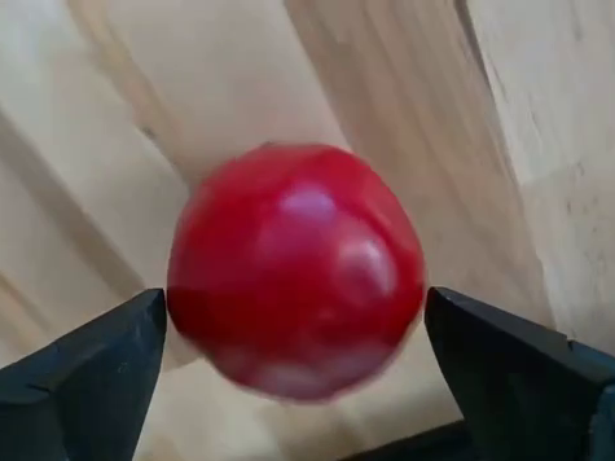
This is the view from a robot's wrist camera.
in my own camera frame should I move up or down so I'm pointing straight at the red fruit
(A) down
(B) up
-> B
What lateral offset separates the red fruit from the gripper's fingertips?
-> 0.4 cm left.
